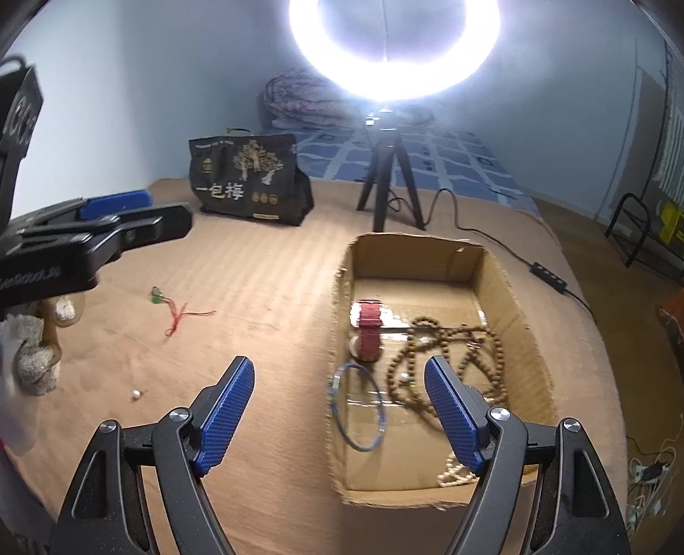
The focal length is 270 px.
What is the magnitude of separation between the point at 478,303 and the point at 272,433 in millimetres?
266

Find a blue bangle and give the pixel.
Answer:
[358, 408]

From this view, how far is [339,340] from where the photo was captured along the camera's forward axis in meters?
0.22

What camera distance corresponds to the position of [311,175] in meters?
0.62

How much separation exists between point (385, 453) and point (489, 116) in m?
1.69

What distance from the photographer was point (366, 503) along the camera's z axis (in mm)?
114

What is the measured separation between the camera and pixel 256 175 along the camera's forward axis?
16.03 inches

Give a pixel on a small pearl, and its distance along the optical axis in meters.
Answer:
(136, 394), 0.208 meters

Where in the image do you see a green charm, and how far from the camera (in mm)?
[179, 311], 296 mm

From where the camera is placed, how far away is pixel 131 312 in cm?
29.1

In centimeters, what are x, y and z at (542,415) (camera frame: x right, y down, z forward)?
(16.4, 11.0, 15.5)

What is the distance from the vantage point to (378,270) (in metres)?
0.33

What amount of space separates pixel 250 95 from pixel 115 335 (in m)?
1.06

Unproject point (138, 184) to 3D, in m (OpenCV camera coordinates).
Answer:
(-0.529, -0.250, 0.534)

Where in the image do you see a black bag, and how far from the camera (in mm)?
[250,183], 416 mm

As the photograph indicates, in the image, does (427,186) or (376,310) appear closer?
(376,310)

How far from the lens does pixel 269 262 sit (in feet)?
1.20

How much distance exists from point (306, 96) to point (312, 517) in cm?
122.3

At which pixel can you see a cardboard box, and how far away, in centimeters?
(500, 277), 26.2 centimeters

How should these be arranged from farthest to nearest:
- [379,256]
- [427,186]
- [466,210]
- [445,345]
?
[427,186]
[466,210]
[379,256]
[445,345]

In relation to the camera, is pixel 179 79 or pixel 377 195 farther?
pixel 179 79

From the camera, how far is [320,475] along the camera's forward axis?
0.573ft

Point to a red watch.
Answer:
[369, 329]
